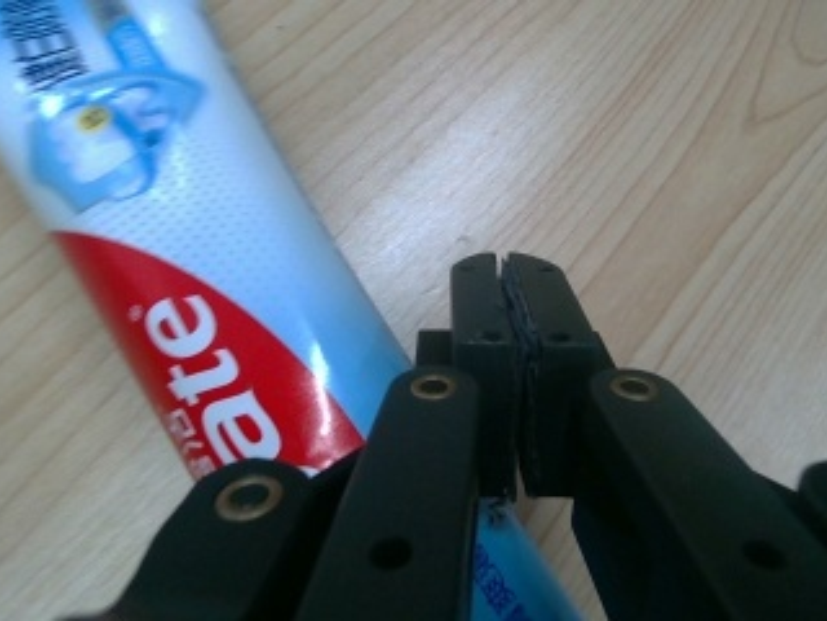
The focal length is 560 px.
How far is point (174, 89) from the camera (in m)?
0.103
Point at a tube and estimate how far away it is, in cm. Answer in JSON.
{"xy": [177, 260], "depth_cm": 9.4}
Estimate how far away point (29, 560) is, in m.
0.099
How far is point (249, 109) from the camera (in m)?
0.110
